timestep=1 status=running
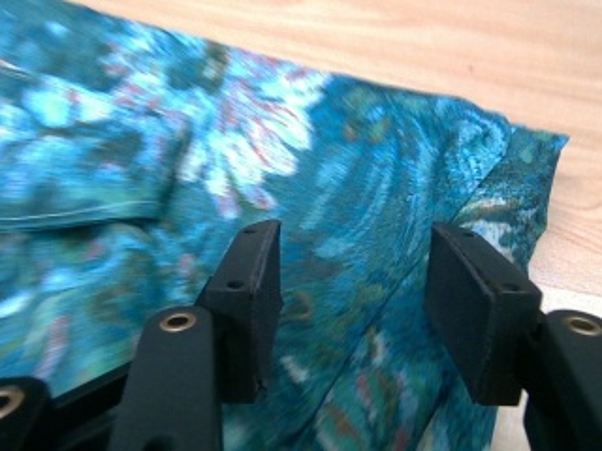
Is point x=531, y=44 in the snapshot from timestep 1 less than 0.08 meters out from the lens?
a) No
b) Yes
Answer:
a
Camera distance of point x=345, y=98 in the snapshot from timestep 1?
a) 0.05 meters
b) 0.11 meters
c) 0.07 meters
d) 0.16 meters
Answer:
d
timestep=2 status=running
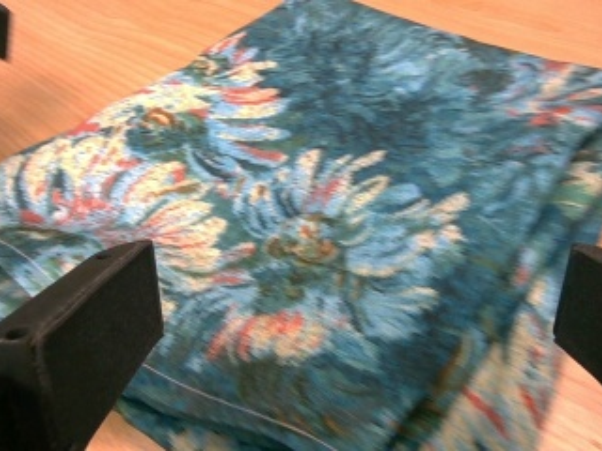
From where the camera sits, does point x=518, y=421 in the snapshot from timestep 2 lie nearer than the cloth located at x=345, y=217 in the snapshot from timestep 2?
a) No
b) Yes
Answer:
b
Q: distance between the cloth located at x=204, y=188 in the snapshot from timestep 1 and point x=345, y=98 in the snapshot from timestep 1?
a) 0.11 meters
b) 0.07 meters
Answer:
b
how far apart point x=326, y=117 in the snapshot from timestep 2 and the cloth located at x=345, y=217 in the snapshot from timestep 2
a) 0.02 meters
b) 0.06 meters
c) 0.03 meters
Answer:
b
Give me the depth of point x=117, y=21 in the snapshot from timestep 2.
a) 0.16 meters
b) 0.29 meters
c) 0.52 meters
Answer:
b
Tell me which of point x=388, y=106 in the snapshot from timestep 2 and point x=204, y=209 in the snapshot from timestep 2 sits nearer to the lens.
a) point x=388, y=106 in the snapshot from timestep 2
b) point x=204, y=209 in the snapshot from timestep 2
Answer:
b
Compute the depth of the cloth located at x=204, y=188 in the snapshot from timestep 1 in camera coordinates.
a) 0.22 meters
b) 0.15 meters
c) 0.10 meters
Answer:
b
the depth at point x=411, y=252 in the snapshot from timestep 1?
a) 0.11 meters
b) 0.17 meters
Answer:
a
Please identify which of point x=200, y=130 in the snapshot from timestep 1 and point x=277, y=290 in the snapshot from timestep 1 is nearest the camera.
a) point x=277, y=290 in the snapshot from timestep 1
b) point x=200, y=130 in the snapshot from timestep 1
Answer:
a
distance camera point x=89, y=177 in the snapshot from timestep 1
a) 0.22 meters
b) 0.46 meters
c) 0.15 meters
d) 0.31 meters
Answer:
c
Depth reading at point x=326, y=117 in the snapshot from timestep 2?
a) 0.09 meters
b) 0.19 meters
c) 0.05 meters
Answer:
b
